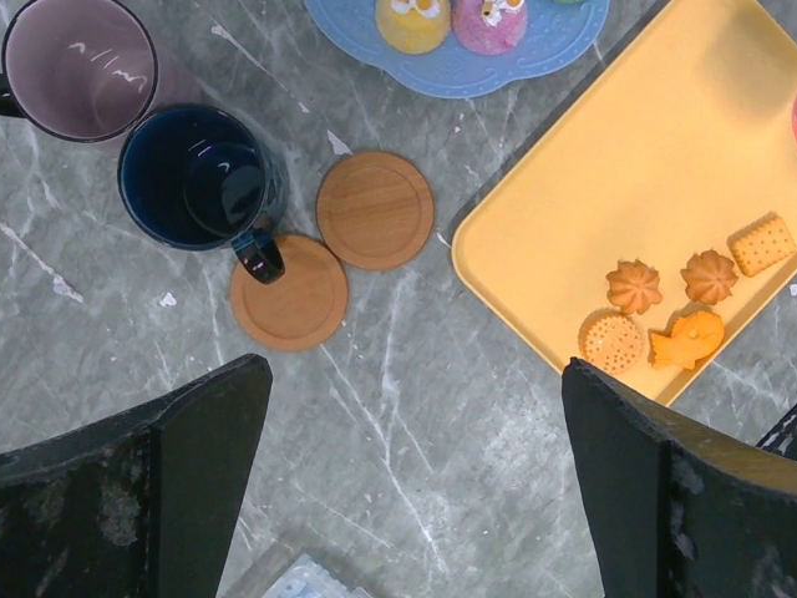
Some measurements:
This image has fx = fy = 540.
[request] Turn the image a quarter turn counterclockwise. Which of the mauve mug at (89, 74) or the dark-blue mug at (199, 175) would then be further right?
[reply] The dark-blue mug
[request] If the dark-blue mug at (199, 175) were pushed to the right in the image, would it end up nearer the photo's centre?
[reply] Yes
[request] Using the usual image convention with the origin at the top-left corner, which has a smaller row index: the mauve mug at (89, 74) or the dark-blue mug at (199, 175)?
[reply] The mauve mug
